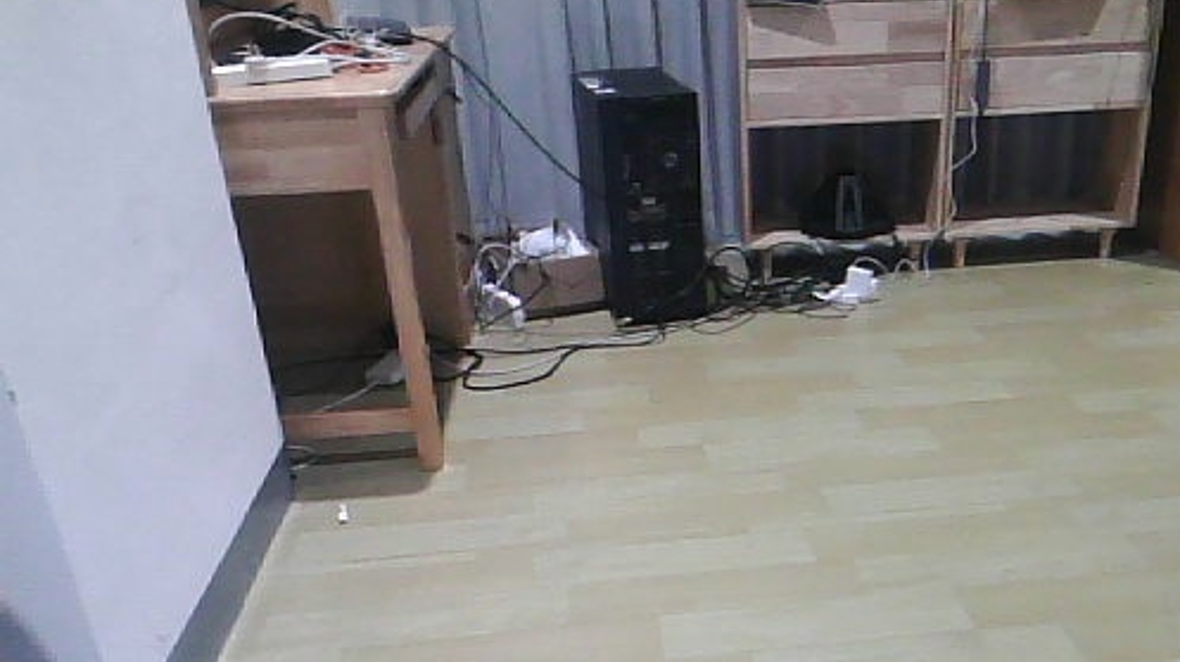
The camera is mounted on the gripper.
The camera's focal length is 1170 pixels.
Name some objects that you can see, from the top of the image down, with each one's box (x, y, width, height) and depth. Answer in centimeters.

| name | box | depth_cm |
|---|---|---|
| wooden desk | [209, 43, 261, 427] | 209.3 |
| white power strip | [214, 55, 121, 35] | 213.9 |
| black computer tower | [572, 69, 138, 254] | 291.0 |
| black bag | [800, 171, 95, 69] | 342.0 |
| brown cardboard box | [510, 252, 95, 66] | 319.9 |
| white power adapter | [819, 266, 59, 42] | 328.0 |
| white power adapter | [482, 285, 43, 45] | 315.4 |
| white power adapter | [366, 349, 40, 38] | 280.6 |

